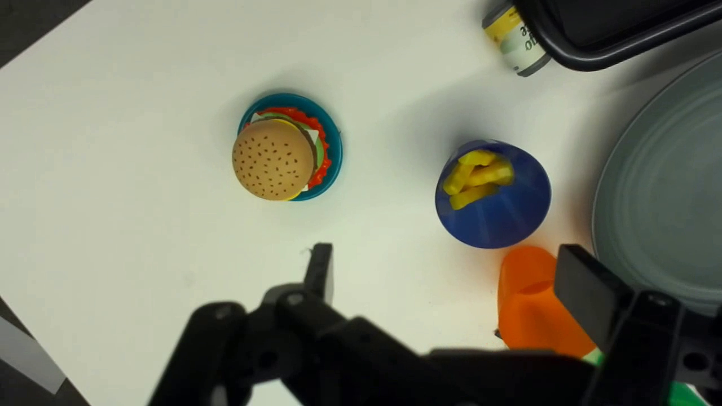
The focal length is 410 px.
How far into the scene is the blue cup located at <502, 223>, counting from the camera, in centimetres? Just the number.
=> 32.4
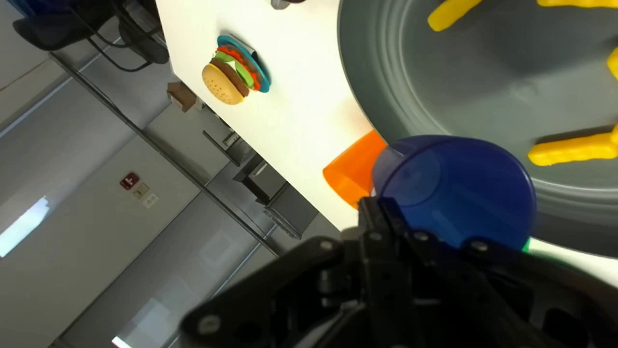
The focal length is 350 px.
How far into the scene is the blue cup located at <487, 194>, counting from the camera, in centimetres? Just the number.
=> 18.8
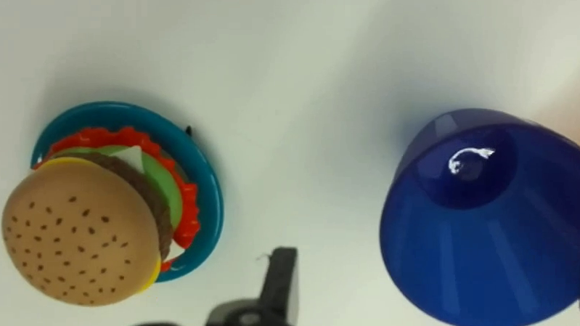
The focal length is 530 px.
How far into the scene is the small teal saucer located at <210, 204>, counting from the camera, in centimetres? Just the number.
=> 26.2
